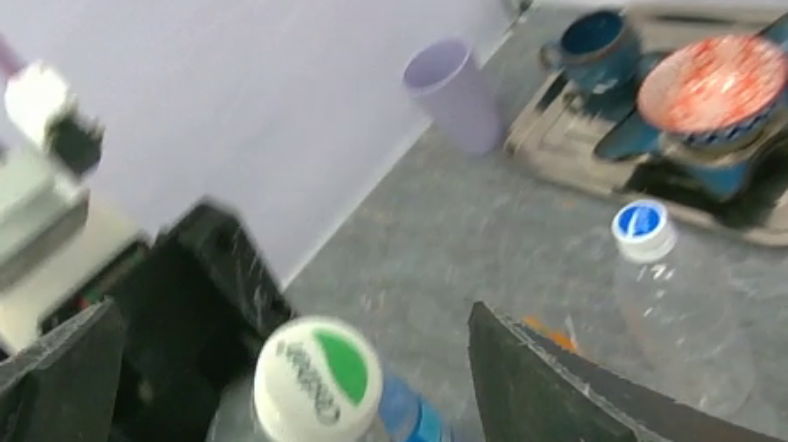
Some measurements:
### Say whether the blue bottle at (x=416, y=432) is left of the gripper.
no

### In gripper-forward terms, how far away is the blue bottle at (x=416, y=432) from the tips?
144 millimetres

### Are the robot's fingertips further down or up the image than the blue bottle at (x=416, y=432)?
up

